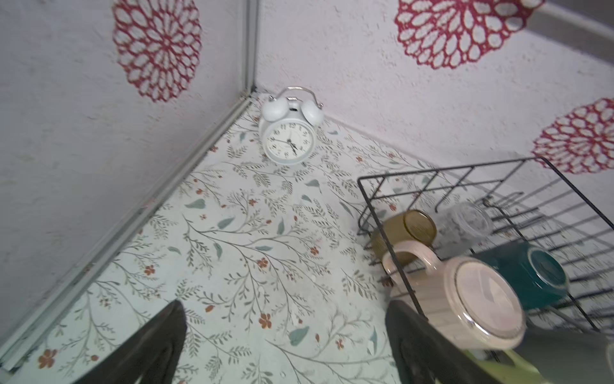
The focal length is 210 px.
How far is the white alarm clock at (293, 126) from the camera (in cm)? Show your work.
Real size: about 9.7 cm
Edges: (261, 116), (315, 133)
Size in the image = sqrt((315 - 261)^2 + (133 - 116)^2) = 57 px
Distance = focal length * real size / size in the image = 210 * 9.7 / 57 = 35.7 cm
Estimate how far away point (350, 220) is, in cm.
40.5
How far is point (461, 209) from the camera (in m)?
0.336
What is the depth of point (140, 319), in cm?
27.5
